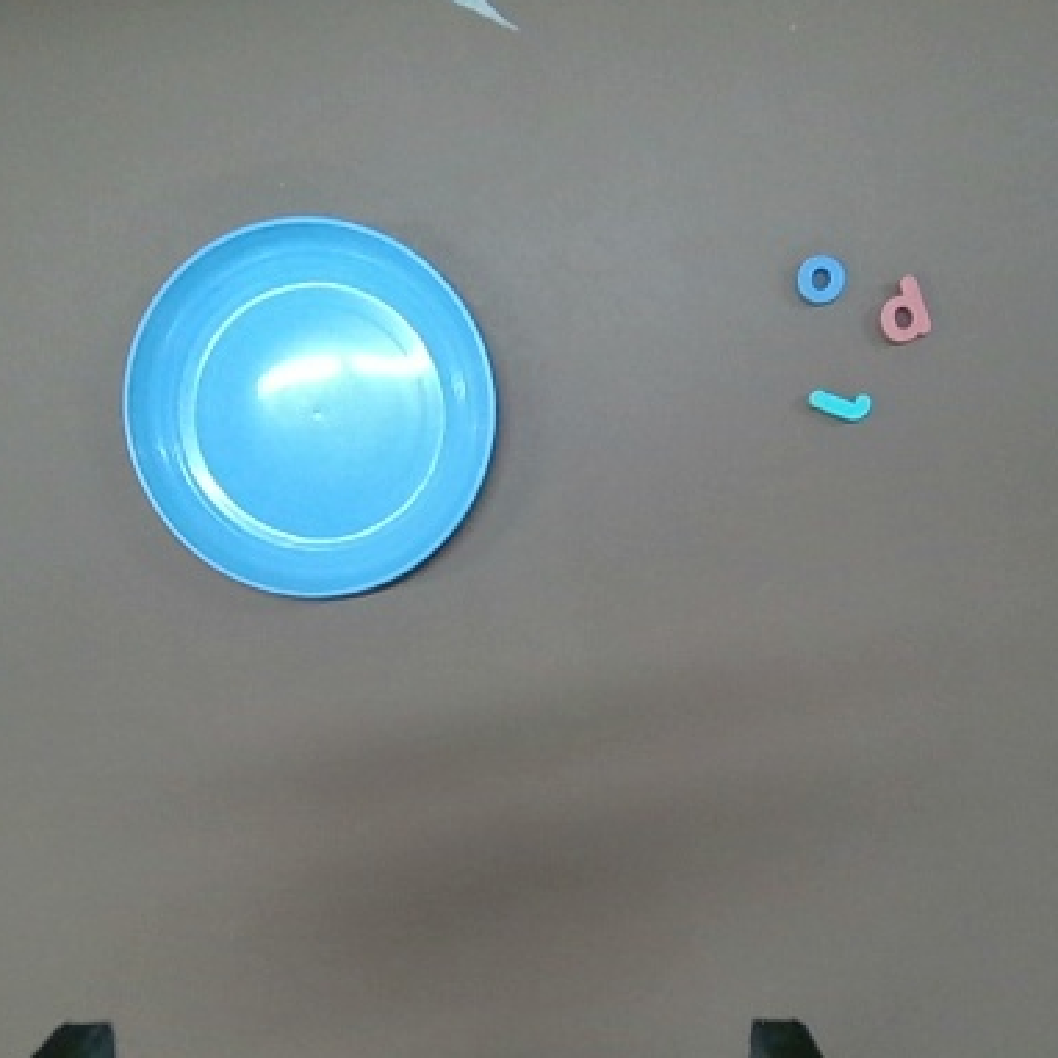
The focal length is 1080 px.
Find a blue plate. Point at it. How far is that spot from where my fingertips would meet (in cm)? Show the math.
Where the fingertips would meet: at (437, 1043), depth: about 16.4 cm
Blue plate: at (308, 364), depth: about 58.3 cm
Forward = object depth - fingertip depth = 58.3 - 16.4 = 41.9 cm
Right of the fingertips: about -9.6 cm
Down from the fingertips: about -21.1 cm
Total distance = sqrt(forward^2 + right^2 + down^2) = sqrt(41.9^2 + (-9.6)^2 + (-21.1)^2) = 47.9 cm
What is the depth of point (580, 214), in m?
0.57
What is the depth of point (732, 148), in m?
0.57
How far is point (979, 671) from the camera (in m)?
0.61
